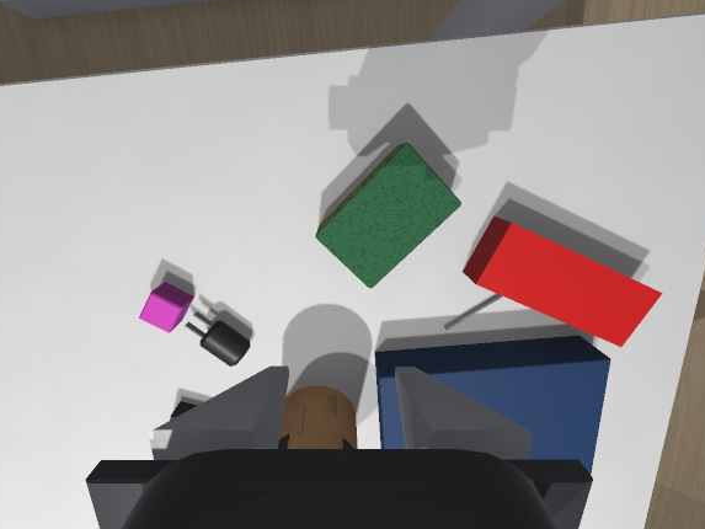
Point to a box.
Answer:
(513,386)

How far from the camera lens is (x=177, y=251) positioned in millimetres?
289

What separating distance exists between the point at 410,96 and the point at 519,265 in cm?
14.9

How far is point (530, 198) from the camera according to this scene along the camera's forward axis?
286 mm

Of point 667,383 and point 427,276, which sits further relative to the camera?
point 667,383

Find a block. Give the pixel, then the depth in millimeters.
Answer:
[166, 306], 274 millimeters

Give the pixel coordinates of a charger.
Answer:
(222, 340)

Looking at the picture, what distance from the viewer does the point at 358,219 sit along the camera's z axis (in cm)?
25.3

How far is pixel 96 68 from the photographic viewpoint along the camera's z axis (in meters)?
0.86

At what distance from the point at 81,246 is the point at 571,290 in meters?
0.39

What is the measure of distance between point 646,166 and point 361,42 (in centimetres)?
77.3

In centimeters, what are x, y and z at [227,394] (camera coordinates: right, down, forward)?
(-3.5, 3.7, 9.8)

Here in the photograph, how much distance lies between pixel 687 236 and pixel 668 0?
948 millimetres

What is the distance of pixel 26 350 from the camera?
0.31 meters

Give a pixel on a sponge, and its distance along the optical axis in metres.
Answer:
[388,215], 0.253 metres

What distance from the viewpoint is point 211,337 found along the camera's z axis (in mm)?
285

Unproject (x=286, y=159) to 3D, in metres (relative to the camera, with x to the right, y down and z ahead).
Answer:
(-0.051, -0.080, 0.271)

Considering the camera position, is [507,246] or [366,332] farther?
[366,332]

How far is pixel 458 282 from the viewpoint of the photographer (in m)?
0.30

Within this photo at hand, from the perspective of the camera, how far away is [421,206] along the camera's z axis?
0.825ft
